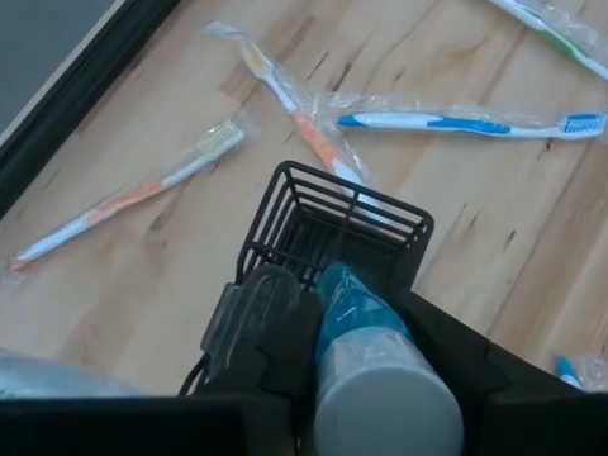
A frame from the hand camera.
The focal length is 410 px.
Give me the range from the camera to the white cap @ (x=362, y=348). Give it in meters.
0.068 m
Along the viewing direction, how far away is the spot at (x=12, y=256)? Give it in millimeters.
291 mm
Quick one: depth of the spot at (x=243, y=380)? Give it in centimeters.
6.1 cm
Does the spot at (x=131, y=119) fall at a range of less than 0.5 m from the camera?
yes
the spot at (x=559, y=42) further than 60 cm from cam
no
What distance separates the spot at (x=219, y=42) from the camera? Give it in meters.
0.318 m
